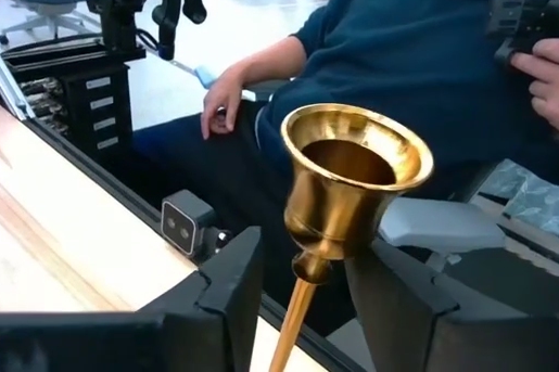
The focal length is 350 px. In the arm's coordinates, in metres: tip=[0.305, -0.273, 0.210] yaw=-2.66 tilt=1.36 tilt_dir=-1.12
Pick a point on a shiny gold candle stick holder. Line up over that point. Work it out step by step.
Shiny gold candle stick holder: pixel (341, 193)
Where the gripper would land: (305, 241)
Gap right in the picture: about 0.000 m
Gap up in the picture: about -0.022 m (as if seen from straight overhead; perspective puts the point's pixel above the landing spot)
Picture right, in the arm's axes = (cos(yaw), sin(yaw)) = (cos(-2.66), sin(-2.66)) = (-0.886, -0.463)
Picture up, in the arm's axes = (-sin(yaw), cos(yaw)) = (0.463, -0.886)
Move = gap right * picture right + gap up * picture up = 0.000 * (-0.886, -0.463) + (-0.022) * (0.463, -0.886) = (-0.010, 0.019) m
Target = tip + move = (0.305, -0.273) + (-0.010, 0.019) = (0.295, -0.254) m
Length of the move = sqrt((-0.010)^2 + 0.019^2) = 0.021 m
Lined up before the move (within 0.02 m)? 0.021 >= 0.02, so no
